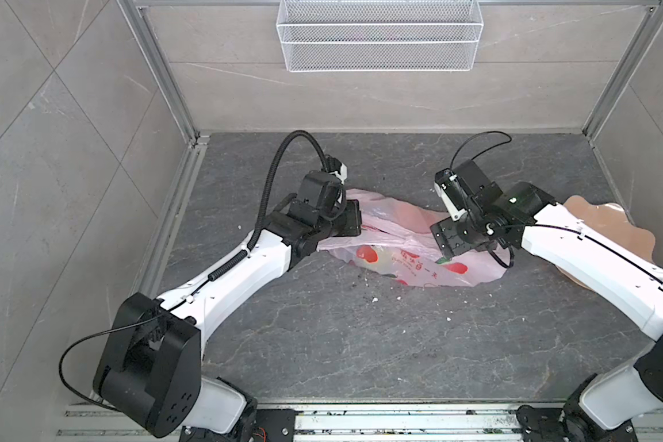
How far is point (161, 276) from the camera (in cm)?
95.6
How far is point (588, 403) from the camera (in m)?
0.629
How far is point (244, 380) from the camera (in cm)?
80.6
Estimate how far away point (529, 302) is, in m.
0.906
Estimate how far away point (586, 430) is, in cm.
64.9
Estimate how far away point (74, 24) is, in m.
0.798
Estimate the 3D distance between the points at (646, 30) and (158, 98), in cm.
122.3
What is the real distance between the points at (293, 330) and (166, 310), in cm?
46.3
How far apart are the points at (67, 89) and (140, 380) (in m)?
0.593
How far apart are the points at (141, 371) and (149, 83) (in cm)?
82.5
